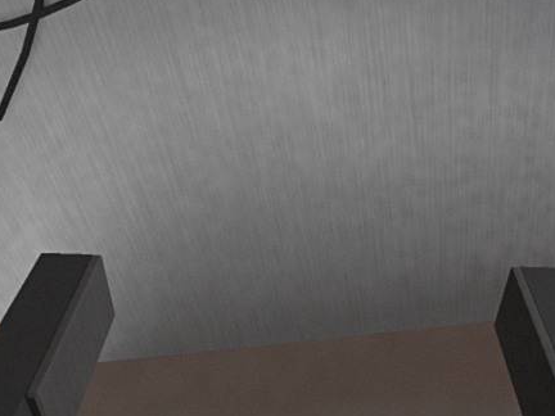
The camera's distance to the surface at (260, 217) comes out to fifty centimetres.
The camera's distance to the surface at (150, 208) comes out to fifty centimetres.
The camera's distance to the surface at (416, 14) comes out to thirty-nine centimetres.
